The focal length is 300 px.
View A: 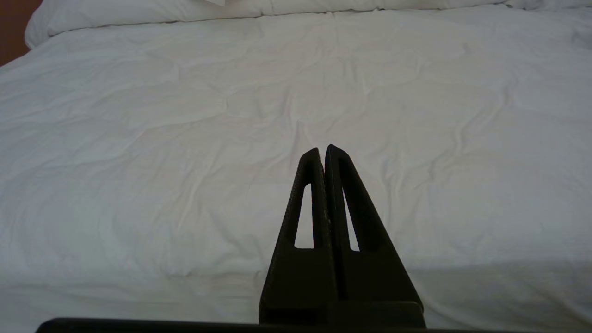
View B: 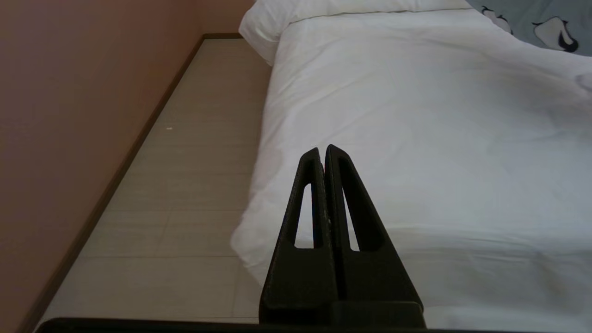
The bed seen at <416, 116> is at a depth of 22.6 in.
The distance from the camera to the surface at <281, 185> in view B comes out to 18.4 in.
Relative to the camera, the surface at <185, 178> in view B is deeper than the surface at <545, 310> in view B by 31.0 in.
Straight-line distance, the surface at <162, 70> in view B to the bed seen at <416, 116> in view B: 61.9 in.
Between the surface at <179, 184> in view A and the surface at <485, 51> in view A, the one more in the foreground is the surface at <179, 184> in view A.
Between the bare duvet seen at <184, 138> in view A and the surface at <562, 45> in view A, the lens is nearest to the bare duvet seen at <184, 138> in view A.
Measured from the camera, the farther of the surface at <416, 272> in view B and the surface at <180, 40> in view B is the surface at <180, 40> in view B.
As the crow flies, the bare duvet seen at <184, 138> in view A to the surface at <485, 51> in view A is 31.7 in.
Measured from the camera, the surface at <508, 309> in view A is 16.5 in away.
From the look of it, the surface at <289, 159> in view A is 19.8 in from the camera.
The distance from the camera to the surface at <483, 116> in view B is 22.4 in.
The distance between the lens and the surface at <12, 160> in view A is 20.4 in.
